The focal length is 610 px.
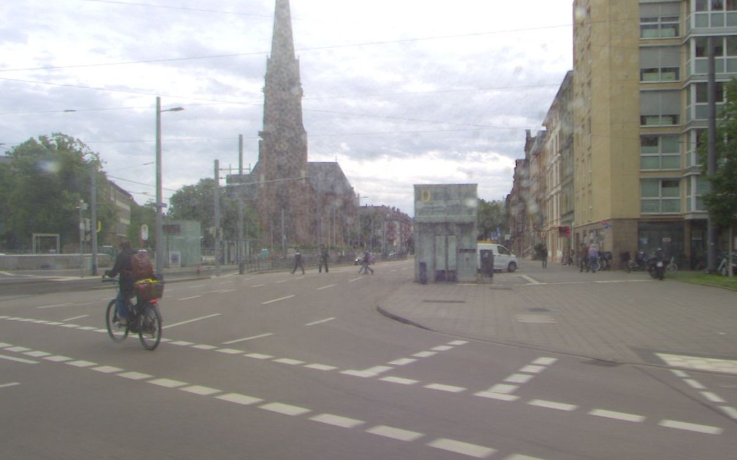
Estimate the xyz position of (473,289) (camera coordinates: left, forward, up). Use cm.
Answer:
(-402, 2289, -220)

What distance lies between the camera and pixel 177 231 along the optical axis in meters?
52.6

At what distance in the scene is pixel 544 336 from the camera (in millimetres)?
11134

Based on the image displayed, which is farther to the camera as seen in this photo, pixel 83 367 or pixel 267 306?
pixel 267 306

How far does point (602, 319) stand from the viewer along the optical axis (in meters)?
13.3

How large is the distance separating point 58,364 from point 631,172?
119 ft

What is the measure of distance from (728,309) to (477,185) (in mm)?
13615

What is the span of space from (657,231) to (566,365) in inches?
1297

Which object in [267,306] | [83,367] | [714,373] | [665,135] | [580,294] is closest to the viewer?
[714,373]

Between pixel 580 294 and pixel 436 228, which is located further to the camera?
pixel 436 228

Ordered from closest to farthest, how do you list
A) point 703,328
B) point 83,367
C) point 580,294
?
point 83,367 < point 703,328 < point 580,294

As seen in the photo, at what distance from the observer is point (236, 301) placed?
18.8 m

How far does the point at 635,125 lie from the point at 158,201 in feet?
94.4

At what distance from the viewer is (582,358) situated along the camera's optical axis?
30.0 ft

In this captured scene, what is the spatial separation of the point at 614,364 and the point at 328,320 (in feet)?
22.9

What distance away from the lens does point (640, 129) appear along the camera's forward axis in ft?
123

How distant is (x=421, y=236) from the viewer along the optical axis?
1067 inches

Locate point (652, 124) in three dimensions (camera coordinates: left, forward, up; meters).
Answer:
(-18.27, 37.74, 6.55)

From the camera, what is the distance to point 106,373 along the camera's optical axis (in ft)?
26.2

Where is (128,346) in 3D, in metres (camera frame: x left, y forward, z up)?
(3.88, 10.18, -1.83)

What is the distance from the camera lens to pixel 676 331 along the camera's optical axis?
445 inches

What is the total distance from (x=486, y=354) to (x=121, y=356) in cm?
550

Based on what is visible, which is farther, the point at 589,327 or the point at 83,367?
the point at 589,327
